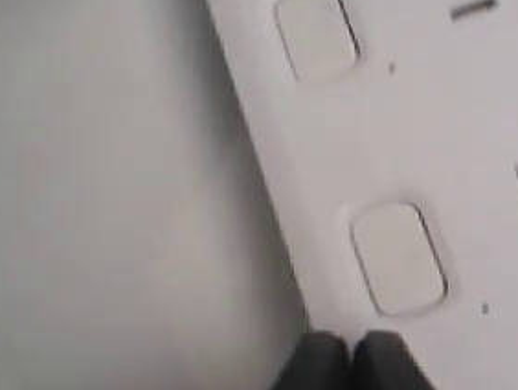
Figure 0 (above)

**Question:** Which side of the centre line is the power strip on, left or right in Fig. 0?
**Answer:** right

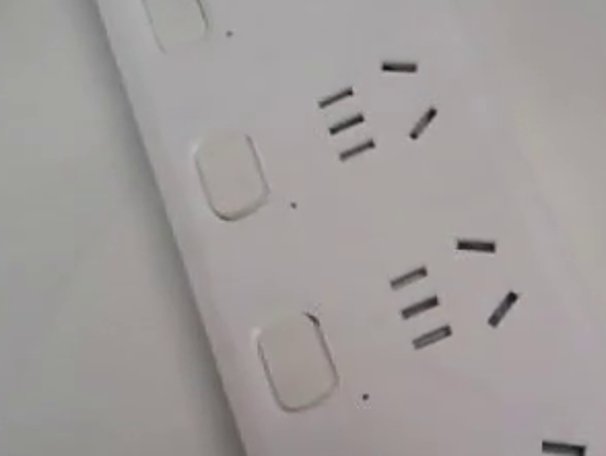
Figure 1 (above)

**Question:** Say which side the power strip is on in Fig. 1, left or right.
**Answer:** right

